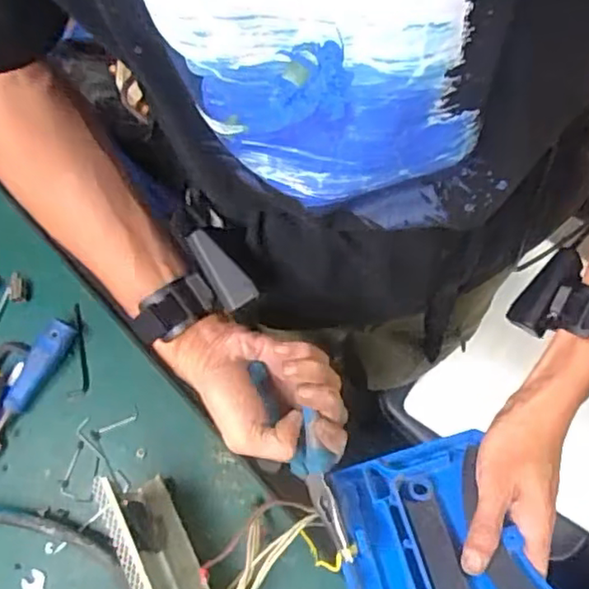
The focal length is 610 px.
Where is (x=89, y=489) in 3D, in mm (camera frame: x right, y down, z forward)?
(-212, 204, 633)

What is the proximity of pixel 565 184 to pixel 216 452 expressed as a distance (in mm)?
420

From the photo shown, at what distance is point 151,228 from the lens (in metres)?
0.47

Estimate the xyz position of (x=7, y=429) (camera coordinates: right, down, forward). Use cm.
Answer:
(-30.4, 14.5, 66.0)

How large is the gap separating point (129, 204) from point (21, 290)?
32.3 cm

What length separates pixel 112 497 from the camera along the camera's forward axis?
52.2 cm

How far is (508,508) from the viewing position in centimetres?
40.8

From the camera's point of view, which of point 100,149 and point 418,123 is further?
point 100,149

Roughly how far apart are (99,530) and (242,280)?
1.106 ft

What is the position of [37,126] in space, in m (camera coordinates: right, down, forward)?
(-0.172, -0.112, 0.437)

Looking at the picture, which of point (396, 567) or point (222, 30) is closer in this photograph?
point (222, 30)

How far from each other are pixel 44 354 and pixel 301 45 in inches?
19.73

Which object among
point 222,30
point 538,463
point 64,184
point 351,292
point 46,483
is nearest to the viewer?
point 222,30

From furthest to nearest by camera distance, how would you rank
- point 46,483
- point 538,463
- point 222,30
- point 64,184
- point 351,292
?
point 46,483, point 351,292, point 64,184, point 538,463, point 222,30

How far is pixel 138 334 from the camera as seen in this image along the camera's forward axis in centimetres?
69.7

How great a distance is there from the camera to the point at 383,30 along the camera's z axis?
26.8 centimetres

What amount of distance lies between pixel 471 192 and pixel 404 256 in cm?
8.6

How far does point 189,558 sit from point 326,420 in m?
0.26

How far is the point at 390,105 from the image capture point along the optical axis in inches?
11.92

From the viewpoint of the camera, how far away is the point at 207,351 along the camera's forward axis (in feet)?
1.53

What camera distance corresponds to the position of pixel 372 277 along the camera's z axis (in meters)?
0.48

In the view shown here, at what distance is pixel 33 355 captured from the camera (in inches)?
26.50

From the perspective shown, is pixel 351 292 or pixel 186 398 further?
pixel 186 398
